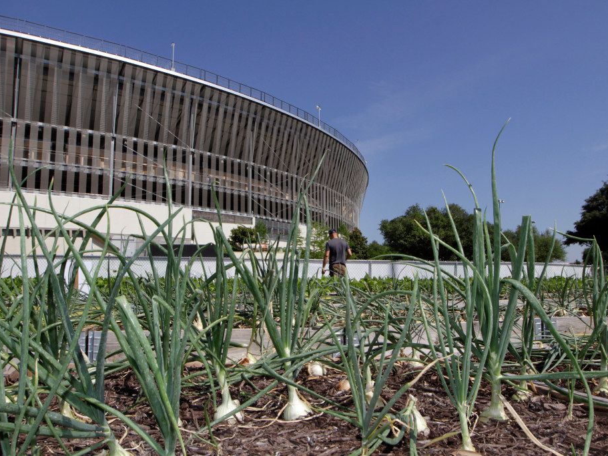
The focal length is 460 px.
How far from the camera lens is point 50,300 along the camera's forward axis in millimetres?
1266

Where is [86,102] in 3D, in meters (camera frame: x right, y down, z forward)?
(-17.07, -9.86, 36.50)

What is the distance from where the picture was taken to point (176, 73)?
3881 centimetres

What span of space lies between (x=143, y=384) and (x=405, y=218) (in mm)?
59756

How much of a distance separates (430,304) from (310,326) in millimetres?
870

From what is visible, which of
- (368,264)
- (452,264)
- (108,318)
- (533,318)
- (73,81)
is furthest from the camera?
(73,81)

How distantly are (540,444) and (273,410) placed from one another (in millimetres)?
772

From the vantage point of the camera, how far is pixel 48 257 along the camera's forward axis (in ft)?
3.51

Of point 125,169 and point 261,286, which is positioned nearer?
point 261,286

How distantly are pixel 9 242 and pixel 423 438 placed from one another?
31.7 metres

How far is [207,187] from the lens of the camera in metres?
42.5

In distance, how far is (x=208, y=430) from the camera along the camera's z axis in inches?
45.2

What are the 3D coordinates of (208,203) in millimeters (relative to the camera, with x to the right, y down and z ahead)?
(-9205, -2324, 44548)

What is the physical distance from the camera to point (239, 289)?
4286 mm

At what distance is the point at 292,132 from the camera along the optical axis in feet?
160

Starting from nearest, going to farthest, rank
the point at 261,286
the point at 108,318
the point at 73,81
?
the point at 108,318 → the point at 261,286 → the point at 73,81

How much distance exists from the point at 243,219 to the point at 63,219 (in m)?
43.6

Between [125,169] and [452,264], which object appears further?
[125,169]

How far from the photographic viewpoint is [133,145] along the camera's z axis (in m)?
39.0

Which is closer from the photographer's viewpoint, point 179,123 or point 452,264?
point 452,264

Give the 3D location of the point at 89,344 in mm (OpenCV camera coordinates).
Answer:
(-1053, 569, 2279)

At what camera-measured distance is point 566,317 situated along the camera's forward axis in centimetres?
359

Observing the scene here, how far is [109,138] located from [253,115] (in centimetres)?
1359
